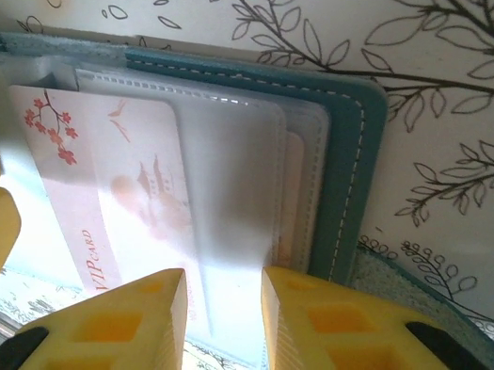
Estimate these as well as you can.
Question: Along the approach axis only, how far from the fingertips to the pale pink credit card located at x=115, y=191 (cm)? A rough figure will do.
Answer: Looks like 2 centimetres.

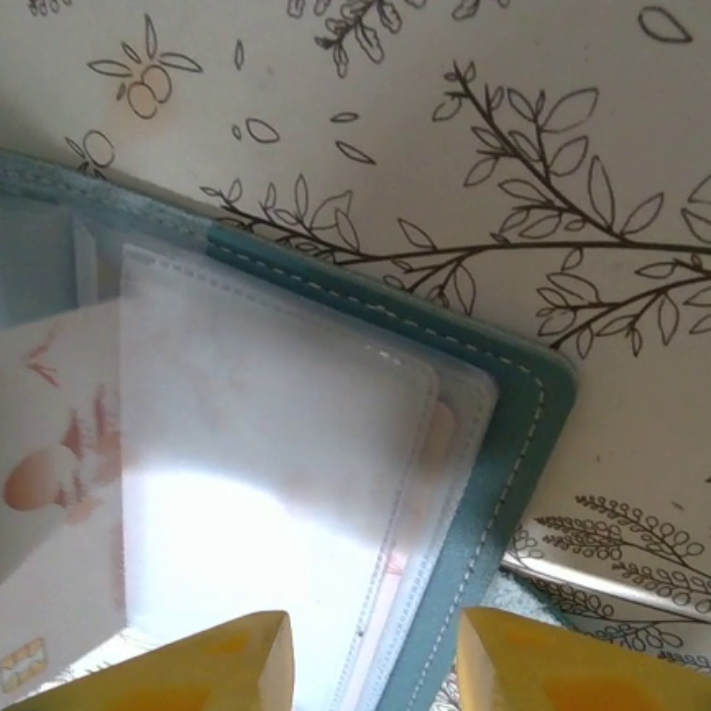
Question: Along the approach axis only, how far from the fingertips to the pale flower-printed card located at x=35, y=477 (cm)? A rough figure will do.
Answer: Looks like 2 centimetres.

